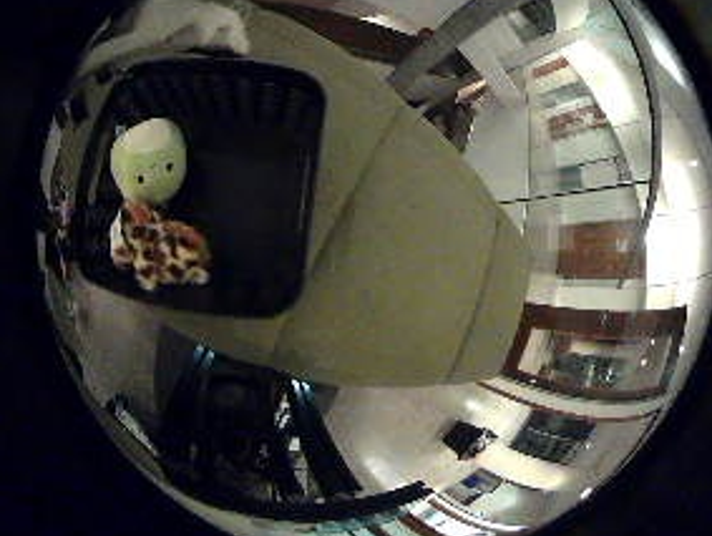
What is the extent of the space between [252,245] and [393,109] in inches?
17.87

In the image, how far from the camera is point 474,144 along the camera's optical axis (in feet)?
10.109

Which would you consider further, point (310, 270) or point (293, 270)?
point (310, 270)

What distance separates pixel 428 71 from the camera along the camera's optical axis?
2922 mm

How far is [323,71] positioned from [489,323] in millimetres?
988

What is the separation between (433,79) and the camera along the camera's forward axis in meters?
3.144

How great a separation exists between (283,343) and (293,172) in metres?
0.316

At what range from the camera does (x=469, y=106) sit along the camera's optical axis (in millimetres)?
3682

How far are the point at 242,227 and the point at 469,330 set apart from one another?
71.1 centimetres

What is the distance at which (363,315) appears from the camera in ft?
1.340

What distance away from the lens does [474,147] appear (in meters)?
3.046

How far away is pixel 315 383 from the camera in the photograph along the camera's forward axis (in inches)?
19.95

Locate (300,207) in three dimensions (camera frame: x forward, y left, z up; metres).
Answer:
(0.285, 0.090, 0.092)

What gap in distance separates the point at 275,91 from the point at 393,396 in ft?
4.768

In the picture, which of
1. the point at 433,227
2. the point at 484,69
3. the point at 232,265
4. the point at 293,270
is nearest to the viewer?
the point at 293,270

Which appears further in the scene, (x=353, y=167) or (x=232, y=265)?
(x=353, y=167)

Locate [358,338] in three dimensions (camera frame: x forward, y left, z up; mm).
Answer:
(412, -3, -155)

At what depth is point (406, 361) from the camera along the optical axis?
481mm

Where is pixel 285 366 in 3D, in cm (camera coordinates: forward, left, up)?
(36.1, 14.3, -20.2)

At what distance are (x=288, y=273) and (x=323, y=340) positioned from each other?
189 mm

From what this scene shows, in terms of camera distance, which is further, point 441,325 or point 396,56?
point 396,56

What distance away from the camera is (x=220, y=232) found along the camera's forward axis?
0.886 ft

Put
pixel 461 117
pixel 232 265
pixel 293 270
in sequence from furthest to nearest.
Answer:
pixel 461 117, pixel 232 265, pixel 293 270
